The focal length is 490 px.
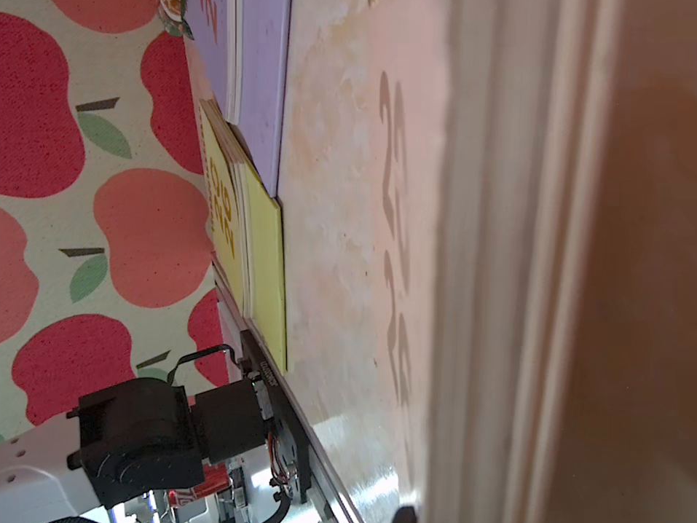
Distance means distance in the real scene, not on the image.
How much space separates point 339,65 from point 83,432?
1.112 feet

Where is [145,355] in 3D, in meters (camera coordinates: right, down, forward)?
(-0.287, 0.128, 0.798)

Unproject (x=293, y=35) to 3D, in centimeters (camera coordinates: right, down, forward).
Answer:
(-2.6, -11.1, 26.7)

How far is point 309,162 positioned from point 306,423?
21.5 cm

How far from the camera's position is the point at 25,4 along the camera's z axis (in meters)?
0.614

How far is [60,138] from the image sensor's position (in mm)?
668

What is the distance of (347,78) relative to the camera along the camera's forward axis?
21.2cm

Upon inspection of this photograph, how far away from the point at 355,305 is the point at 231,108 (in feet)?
0.687

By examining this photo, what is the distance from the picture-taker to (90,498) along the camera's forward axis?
41.1 centimetres

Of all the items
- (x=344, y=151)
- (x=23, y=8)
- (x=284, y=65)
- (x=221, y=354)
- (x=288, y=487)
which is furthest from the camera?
(x=221, y=354)

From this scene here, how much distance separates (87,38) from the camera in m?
0.645

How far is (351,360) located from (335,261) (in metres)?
0.052

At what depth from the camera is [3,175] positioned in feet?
2.165

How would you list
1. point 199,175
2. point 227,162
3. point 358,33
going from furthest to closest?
point 199,175 → point 227,162 → point 358,33

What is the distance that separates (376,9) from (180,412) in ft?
1.220

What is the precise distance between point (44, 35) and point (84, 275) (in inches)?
10.80

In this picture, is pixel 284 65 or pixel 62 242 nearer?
pixel 284 65

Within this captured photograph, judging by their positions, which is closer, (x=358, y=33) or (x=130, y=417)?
(x=358, y=33)

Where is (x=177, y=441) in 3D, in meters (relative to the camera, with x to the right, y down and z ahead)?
(-0.129, 0.132, 0.422)

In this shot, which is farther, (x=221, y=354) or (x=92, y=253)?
(x=221, y=354)

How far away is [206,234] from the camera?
774 millimetres

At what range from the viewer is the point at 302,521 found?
48.4cm

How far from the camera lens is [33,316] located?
2.377 ft
